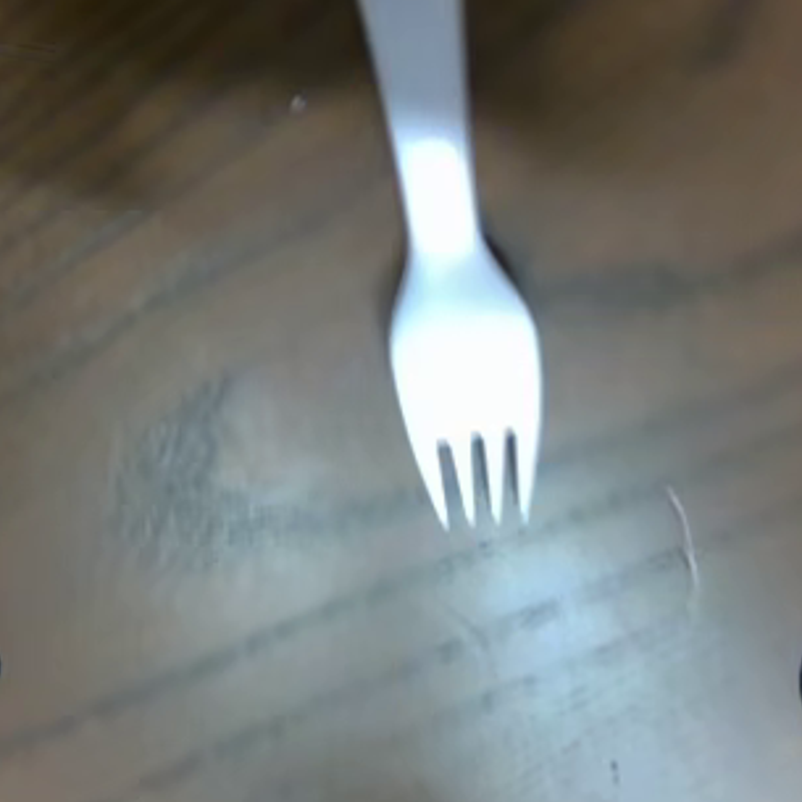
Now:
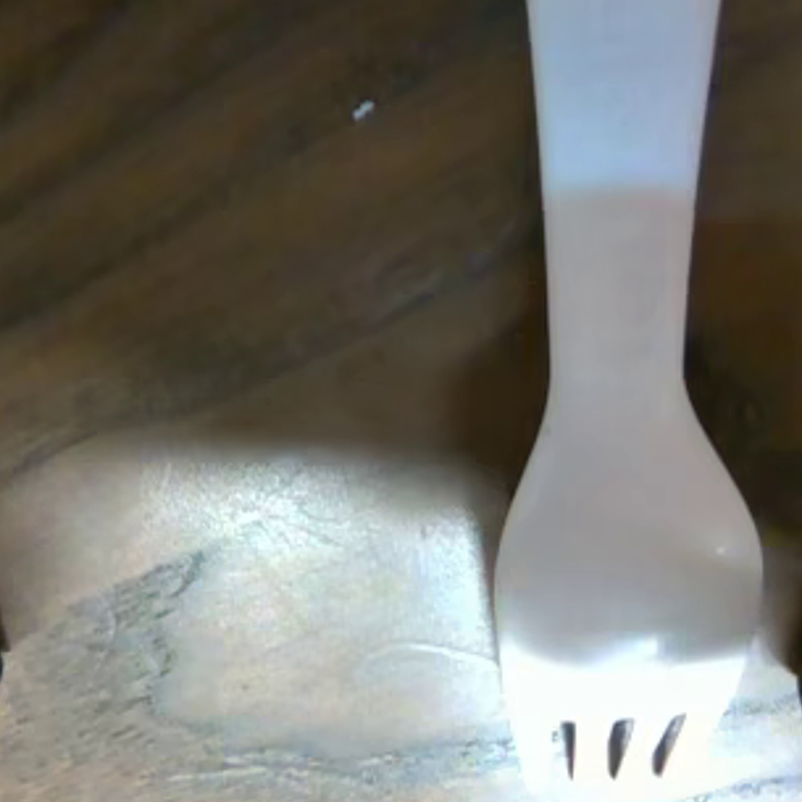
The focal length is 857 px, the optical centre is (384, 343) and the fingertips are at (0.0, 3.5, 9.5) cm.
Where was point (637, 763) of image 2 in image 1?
[497, 481]
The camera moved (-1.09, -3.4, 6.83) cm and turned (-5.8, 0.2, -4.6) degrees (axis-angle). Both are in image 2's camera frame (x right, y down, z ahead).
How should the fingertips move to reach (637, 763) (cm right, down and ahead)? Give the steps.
In image 1: (497, 481)
Lens distortion: small
Corrected for the turn = (497, 481) rotated by (5.8, -0.2, 4.6) degrees = (485, 402)
Disparity in y = 402 - 763 = -361 px
Pixels from centre = 402 - 343 = 59 px
Depth = (focal length × move down - pixels from centre × move ahead) / disparity = (857 × (-3.4) - 59 × 6.83) / (-361) = (-2913.8 - 402.97) / (-361) = -3316.77 / (-361) = 9.2 cm
Right of the camera = (x - centre x) × depth / focal length = (637 - 384) × 9.2 / 857 = 2.7 cm
Down from the camera = (y - centre y) × depth / focal length = (763 - 343) × 9.2 / 857 = 4.5 cm
Offset = (right, down, depth) - fingertips = (2.7, 4.5, 9.2) - (0.0, 3.5, 9.5) = (2.7, 1.0, -0.3) cm
Would the fingertips close on that exact spot? maybe
